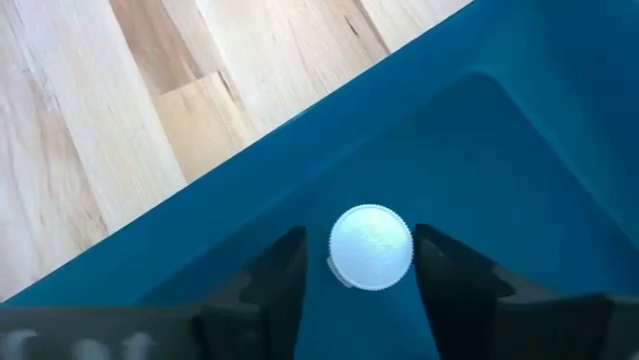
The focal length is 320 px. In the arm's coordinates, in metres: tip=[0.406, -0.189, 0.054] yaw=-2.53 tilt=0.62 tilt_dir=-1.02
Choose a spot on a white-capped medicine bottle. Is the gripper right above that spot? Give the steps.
White-capped medicine bottle: at (369, 246)
Where the gripper would land: (355, 235)
Error right in the picture ≈ 0.004 m
Error up in the picture ≈ -0.004 m
Picture right, in the arm's axes = (cos(yaw), sin(yaw)) = (cos(-2.53), sin(-2.53)) = (-0.819, -0.574)
Picture up, in the arm's axes = (-sin(yaw), cos(yaw)) = (0.574, -0.819)
Move = error right × picture right + error up × picture up = 0.004 × (-0.819, -0.574) + (-0.004) × (0.574, -0.819) = (-0.006, 0.001) m
New position = tip + move = (0.406, -0.189) + (-0.006, 0.001) = (0.400, -0.188) m
Distance to move = √((-0.006)² + 0.001²) = 0.006 m
Lined up (within 0.02 m)? 0.006 < 0.02, so yes
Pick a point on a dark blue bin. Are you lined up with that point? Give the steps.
Dark blue bin: at (519, 150)
Where the gripper would land: (355, 235)
Error right in the picture ≈ 0.104 m
Error up in the picture ≈ 0.055 m
Picture right, in the arm's axes = (cos(yaw), sin(yaw)) = (cos(-2.53), sin(-2.53)) = (-0.819, -0.574)
Picture up, in the arm's axes = (-sin(yaw), cos(yaw)) = (0.574, -0.819)
Move = error right × picture right + error up × picture up = 0.104 × (-0.819, -0.574) + 0.055 × (0.574, -0.819) = (-0.054, -0.105) m
New position = tip + move = (0.406, -0.189) + (-0.054, -0.105) = (0.352, -0.294) m
Distance to move = √((-0.054)² + (-0.105)²) = 0.118 m
Lined up (within 0.02 m)? 0.118 ≥ 0.02, so no
